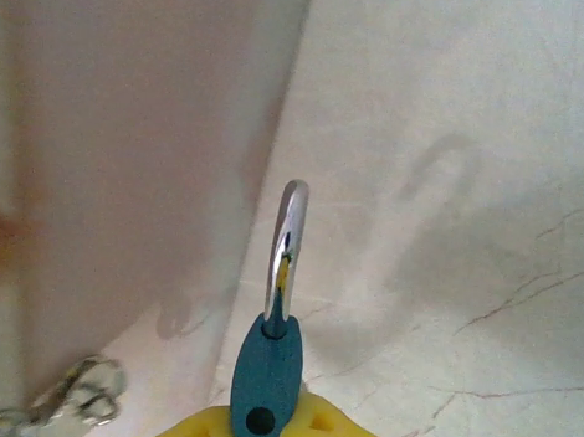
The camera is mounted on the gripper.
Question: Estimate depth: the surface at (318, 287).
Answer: 13.1 cm

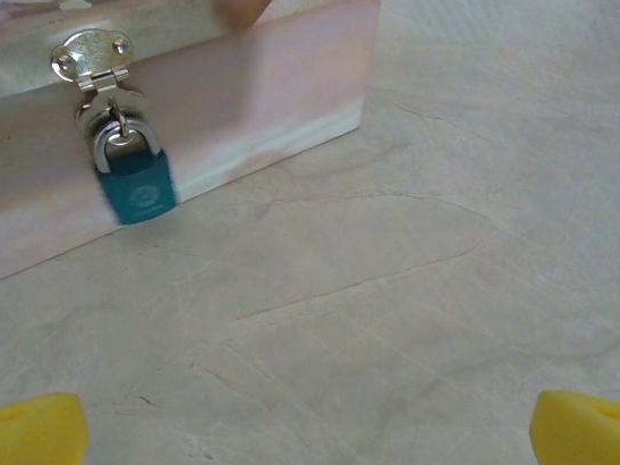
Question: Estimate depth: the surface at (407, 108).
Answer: 24.4 cm

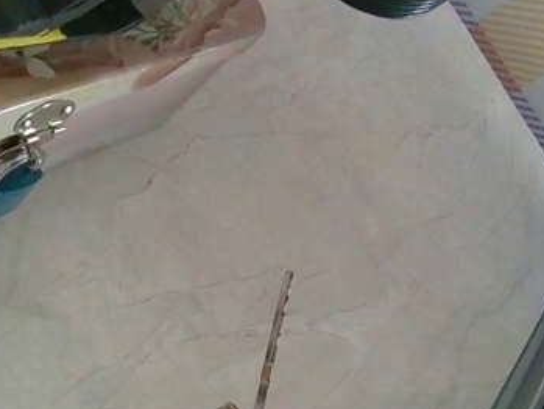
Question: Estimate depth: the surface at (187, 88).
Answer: 28.1 cm

